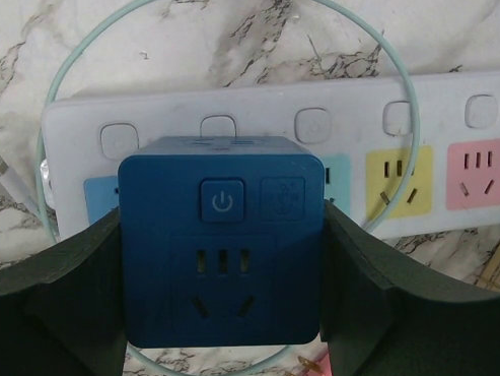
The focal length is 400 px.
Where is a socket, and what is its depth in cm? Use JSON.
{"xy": [478, 174], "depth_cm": 19.5}
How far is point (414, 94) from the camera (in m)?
0.18
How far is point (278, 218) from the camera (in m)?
0.11
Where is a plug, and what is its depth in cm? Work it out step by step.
Pixel: (221, 240)
Edge pixels: (122, 243), (322, 239)
Size in pixels = √((322 − 122)² + (243 − 239)²) = 200 px
True size ≈ 5.8 cm
Depth = focal length × true size / size in pixels = 400 × 5.8 / 200 = 11.6 cm
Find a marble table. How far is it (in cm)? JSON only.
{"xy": [21, 11], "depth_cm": 18.0}
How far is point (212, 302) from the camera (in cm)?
11.6
